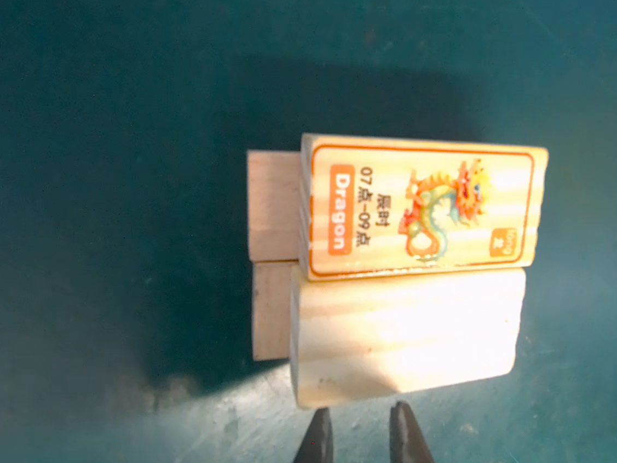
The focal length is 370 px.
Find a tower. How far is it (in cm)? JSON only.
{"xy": [388, 258], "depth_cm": 8.3}
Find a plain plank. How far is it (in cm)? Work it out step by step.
Position in the image: (404, 332)
Endpoints: (406, 393), (408, 279)
Size in pixels = sqrt((408 - 406)**2 + (393 - 279)**2) = 114 px
True size ~ 2.7 cm
Distance from the camera = focal length * true size / size in pixels = 370 * 2.7 / 114 = 8.8 cm
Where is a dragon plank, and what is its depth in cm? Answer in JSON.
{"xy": [422, 208], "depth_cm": 8.3}
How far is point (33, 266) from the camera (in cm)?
8.8
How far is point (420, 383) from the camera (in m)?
0.092
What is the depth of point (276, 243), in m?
0.089
